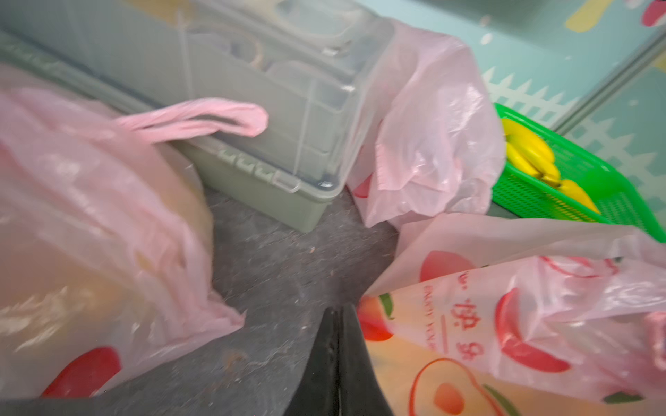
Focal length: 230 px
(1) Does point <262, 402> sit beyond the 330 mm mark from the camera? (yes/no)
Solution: no
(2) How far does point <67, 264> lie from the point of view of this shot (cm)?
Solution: ~12.8 cm
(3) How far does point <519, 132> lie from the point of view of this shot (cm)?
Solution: ~53.8 cm
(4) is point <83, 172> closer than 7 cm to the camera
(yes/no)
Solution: no
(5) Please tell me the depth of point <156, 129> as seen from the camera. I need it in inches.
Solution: ~7.0 in
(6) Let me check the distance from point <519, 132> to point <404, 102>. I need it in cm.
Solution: ~41.2 cm
